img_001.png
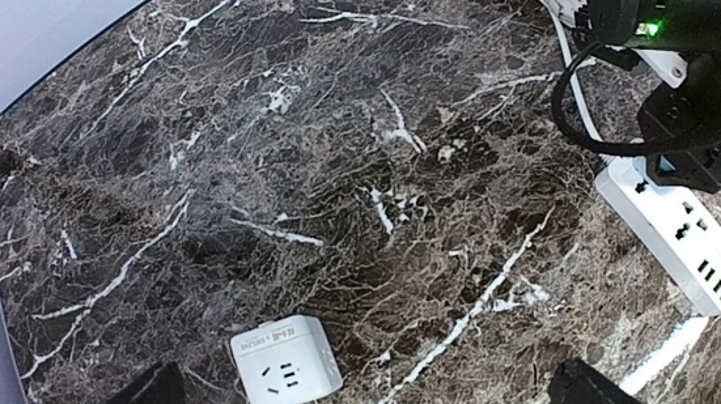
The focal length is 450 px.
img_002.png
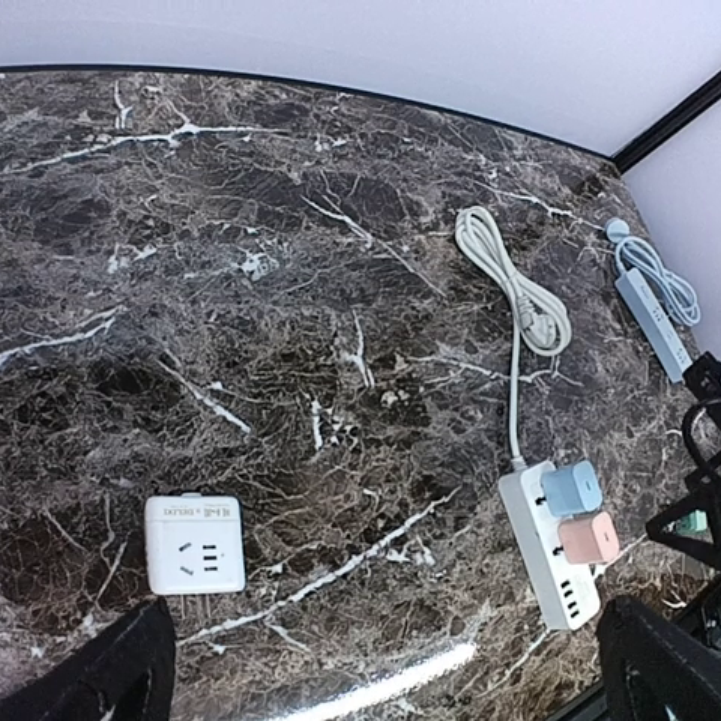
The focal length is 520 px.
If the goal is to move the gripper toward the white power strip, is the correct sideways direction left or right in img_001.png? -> right
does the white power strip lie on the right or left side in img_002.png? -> right
